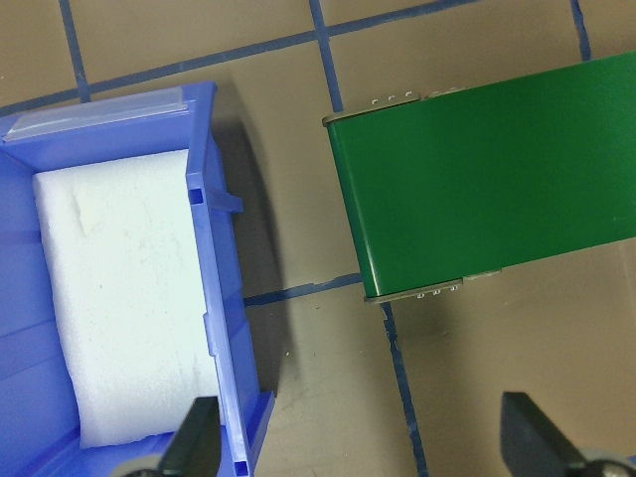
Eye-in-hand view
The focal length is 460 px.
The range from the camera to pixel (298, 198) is 446 millimetres.
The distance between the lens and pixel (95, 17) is 447 millimetres.
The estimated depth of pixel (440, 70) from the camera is 444 millimetres.
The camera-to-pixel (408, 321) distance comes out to 447 millimetres.
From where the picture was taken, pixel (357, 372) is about 448 millimetres away.
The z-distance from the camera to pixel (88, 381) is 419 millimetres.
